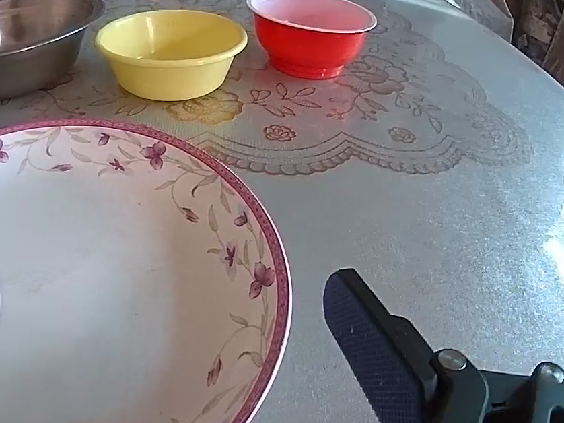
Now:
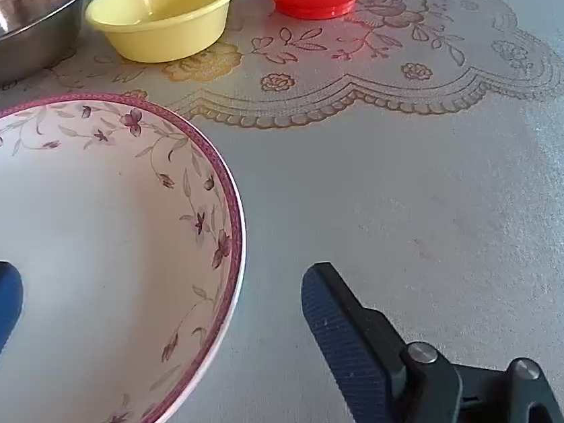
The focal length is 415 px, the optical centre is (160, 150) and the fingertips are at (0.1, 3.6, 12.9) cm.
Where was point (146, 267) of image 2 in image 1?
[176, 296]
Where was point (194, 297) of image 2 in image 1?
[234, 324]
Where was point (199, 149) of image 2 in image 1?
[230, 187]
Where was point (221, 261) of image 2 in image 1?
[261, 291]
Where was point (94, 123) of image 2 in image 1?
[110, 151]
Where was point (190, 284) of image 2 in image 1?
[226, 312]
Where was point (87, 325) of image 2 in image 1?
[119, 351]
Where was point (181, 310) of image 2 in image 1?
[221, 337]
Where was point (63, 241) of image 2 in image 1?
[81, 265]
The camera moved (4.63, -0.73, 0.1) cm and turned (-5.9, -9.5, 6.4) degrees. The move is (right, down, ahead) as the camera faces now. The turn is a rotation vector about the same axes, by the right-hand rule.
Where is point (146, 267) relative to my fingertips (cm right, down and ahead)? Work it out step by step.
In image 1: (176, 296)
Lens distortion: small
Corrected for the turn = (176, 296) rotated by (5.9, 9.5, -6.4) degrees = (258, 246)
Shift in x = 258 - 146 = 112 px
Pixels from centre = 258 - 160 = 98 px
Depth = (focal length · move right - pixels from centre · move ahead) / shift = (415 · 4.63 - 98 · 0.1) / 112 = (1921.45 - 9.8) / 112 = 1911.65 / 112 = 17.1 cm
Right of the camera ≈ -0.6 cm
Down from the camera ≈ 5.0 cm
From the fingertips = (right, down, depth) - fingertips = (-0.6, 5.0, 17.1) - (0.1, 3.6, 12.9) = (-0.7, 1.4, 4.2) cm
Between the fingers? no
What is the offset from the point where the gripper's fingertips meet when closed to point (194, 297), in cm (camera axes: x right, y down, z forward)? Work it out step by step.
In image 1: (234, 324)
Lens distortion: large, but it mostly cancels out here
Corrected for the turn = (234, 324) rotated by (5.9, 9.5, -6.4) degrees = (321, 269)
Shift in x = 321 - 194 = 127 px
Pixels from centre = 321 - 160 = 161 px
Depth = (focal length · move right - pixels from centre · move ahead) / shift = (415 · 4.63 - 161 · 0.1) / 127 = (1921.45 - 16.1) / 127 = 1905.35 / 127 = 15.0 cm
Right of the camera ≈ 1.3 cm
Down from the camera ≈ 5.6 cm
From the fingertips = (right, down, depth) - fingertips = (1.3, 5.6, 15.0) - (0.1, 3.6, 12.9) = (1.2, 2.0, 2.1) cm
Between the fingers? no
